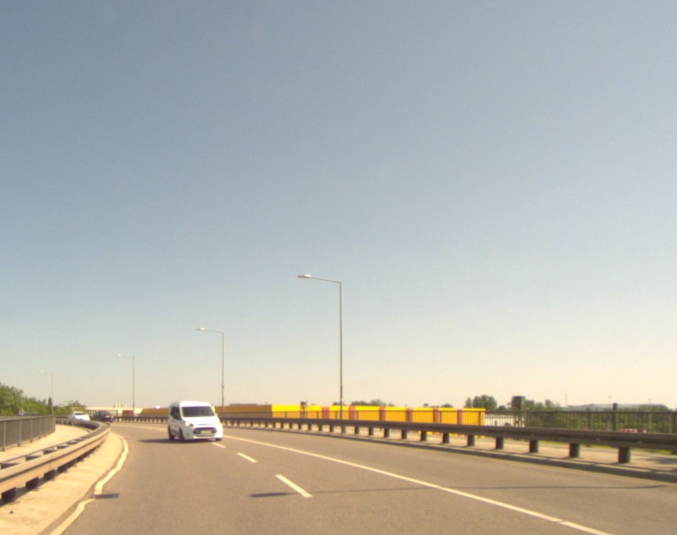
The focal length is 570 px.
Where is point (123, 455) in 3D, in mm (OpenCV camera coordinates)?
(-7050, 5901, 17052)

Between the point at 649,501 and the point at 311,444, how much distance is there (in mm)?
13381

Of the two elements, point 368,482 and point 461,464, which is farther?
point 461,464

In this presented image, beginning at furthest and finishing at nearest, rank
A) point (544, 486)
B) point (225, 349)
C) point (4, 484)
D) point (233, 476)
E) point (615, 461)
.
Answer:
1. point (225, 349)
2. point (615, 461)
3. point (233, 476)
4. point (544, 486)
5. point (4, 484)

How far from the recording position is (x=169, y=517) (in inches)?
293

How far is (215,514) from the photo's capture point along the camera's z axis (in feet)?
25.5

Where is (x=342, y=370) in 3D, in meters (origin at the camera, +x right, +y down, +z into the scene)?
(0.10, 5.67, 33.15)

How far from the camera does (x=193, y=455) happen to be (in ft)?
60.1

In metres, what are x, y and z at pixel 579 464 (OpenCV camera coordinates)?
(5.18, 4.31, 13.31)

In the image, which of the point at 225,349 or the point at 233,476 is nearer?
the point at 233,476

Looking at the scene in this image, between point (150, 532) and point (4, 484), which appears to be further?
point (150, 532)

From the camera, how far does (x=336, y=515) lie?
306 inches

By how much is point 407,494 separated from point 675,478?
16.0ft

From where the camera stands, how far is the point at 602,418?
655 inches

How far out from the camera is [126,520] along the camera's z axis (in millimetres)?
7232

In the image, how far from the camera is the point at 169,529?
669cm

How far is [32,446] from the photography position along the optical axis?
18.5 meters

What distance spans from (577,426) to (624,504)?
9003 mm

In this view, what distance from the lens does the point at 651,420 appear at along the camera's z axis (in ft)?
50.3

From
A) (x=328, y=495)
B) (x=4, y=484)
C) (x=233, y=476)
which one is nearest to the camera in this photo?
(x=4, y=484)

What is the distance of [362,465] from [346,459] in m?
1.63

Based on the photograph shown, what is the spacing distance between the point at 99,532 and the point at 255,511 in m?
2.46

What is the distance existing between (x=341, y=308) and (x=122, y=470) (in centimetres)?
2179
